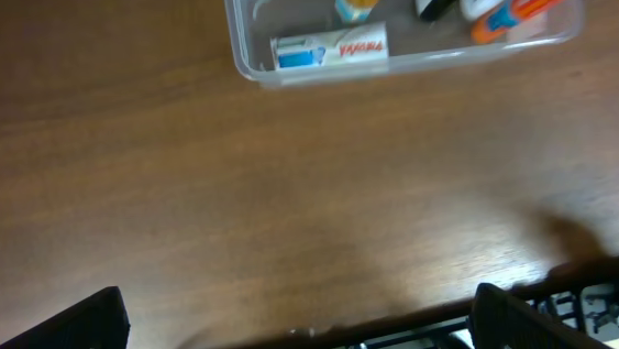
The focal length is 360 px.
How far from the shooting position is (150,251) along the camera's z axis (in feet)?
1.353

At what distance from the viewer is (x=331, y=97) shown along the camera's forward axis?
421 millimetres

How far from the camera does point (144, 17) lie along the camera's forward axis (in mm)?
404

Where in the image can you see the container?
[243, 55]

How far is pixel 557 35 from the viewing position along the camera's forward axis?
0.434 m

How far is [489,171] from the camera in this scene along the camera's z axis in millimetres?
437

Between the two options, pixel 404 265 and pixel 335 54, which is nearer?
pixel 335 54

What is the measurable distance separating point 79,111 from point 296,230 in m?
0.285

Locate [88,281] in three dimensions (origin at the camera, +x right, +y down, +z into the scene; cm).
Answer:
(-25.9, 12.5, 40.8)

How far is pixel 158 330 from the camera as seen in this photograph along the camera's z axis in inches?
16.36

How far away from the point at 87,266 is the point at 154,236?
86 mm

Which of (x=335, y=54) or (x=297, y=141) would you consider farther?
(x=297, y=141)

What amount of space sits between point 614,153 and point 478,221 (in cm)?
19.1

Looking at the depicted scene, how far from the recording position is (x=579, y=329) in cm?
43.1

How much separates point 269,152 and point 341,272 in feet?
0.547

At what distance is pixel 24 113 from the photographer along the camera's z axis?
39.8 centimetres

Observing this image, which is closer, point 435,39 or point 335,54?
point 335,54

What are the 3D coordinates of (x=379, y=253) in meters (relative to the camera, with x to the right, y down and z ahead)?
(0.085, 0.095, 0.431)
